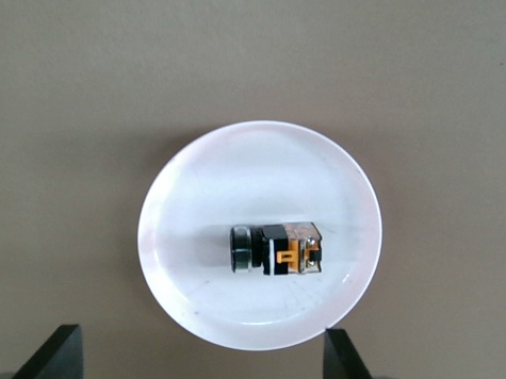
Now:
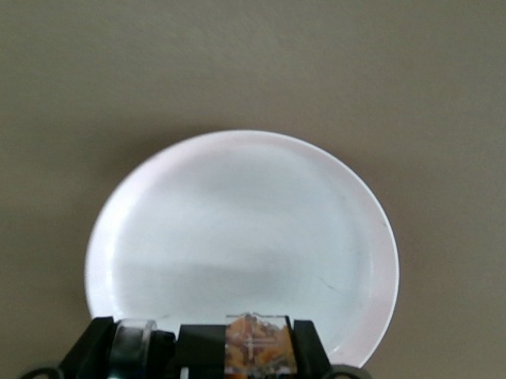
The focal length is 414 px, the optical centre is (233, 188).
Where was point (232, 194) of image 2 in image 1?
[238, 174]
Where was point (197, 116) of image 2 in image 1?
[198, 121]
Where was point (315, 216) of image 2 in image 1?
[306, 177]
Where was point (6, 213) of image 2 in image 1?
[69, 228]
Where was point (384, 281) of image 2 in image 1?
[369, 215]
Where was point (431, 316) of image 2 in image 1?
[415, 235]
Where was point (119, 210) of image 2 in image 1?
[155, 205]
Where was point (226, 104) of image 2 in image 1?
[217, 107]
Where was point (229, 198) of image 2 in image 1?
[236, 178]
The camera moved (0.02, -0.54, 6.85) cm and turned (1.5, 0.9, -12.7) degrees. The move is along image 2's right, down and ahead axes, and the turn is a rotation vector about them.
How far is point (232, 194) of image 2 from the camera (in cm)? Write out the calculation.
Match in image 1: (238, 174)
Lens distortion: small
With the camera's turn undone = (238, 174) rotated by (-1.5, -0.9, 12.7) degrees = (233, 185)
Parallax in y = 185 - 194 = -9 px, too small to triangulate
Estimated depth ≈ 24.7 cm
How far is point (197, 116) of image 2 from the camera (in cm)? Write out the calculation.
Match in image 1: (198, 121)
Lens distortion: small
With the camera's turn undone = (198, 121) rotated by (-1.5, -0.9, 12.7) degrees = (206, 125)
Parallax in x = 206 - 197 = 9 px, too small to triangulate
Estimated depth ≈ 23.9 cm
